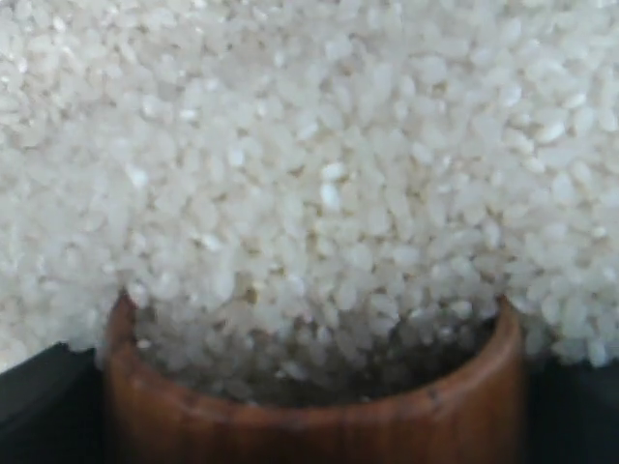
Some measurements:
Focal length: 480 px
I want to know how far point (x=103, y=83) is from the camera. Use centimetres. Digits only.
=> 9.1
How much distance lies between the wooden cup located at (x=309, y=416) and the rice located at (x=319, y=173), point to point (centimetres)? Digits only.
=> 4.1
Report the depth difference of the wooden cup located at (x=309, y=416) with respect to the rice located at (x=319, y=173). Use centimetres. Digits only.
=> -2.3
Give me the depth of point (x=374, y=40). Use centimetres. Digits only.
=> 8.5
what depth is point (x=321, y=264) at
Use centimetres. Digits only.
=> 8.5
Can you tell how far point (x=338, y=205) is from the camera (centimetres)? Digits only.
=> 8.5
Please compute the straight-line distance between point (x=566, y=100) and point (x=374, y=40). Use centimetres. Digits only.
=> 3.4
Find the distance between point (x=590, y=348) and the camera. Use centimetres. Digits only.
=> 8.2
